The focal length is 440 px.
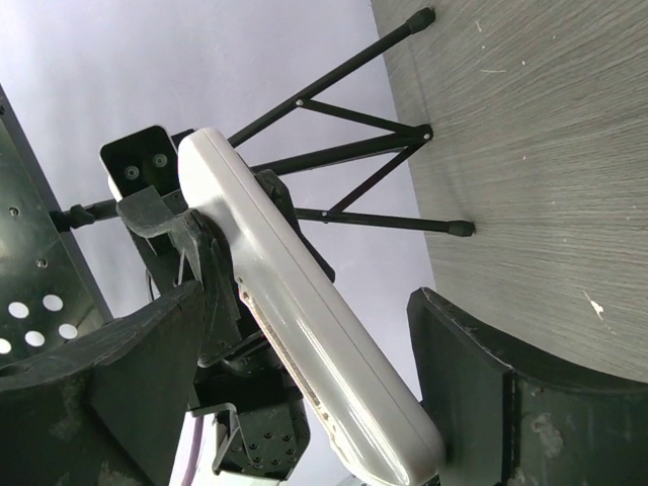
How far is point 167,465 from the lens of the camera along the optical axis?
0.361 ft

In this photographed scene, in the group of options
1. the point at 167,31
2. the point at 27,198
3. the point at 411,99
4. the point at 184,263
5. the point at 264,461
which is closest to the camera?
the point at 184,263

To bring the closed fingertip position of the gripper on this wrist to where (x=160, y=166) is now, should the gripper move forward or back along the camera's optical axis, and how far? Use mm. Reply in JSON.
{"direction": "forward", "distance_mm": 116}

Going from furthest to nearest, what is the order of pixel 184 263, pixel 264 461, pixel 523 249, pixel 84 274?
pixel 84 274
pixel 523 249
pixel 264 461
pixel 184 263

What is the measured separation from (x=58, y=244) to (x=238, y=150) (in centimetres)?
29.3

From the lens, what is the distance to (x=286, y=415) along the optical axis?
295 millimetres

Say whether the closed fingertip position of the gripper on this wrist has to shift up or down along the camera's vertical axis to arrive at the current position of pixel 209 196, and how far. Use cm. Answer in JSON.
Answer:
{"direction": "up", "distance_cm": 3.3}

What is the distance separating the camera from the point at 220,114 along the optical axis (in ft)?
2.175

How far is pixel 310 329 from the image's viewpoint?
119 mm

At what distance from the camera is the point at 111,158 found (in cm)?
25.1

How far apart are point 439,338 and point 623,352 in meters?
0.267

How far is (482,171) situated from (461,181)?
0.050m

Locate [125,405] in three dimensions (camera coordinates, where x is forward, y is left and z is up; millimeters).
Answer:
(84, 39, -32)

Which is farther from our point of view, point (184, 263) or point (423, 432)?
point (184, 263)

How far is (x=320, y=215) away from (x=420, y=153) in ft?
0.557

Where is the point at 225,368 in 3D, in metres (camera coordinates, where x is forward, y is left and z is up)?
(0.298, 0.068, -0.086)

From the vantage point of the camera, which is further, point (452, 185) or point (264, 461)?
point (452, 185)

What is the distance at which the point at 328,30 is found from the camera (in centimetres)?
66.7

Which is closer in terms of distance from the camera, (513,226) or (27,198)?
(513,226)

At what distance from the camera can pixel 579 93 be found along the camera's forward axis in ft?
0.930

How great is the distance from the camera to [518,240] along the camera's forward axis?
1.299 feet

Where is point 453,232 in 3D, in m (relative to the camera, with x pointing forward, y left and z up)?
(0.480, -0.140, 0.012)

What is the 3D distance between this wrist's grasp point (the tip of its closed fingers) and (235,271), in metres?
0.025

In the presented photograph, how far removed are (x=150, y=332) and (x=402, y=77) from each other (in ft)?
1.746

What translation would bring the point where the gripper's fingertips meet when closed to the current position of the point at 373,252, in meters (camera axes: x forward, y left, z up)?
(0.566, -0.085, 0.002)

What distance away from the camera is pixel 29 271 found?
49.2 centimetres

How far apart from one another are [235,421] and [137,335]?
234mm
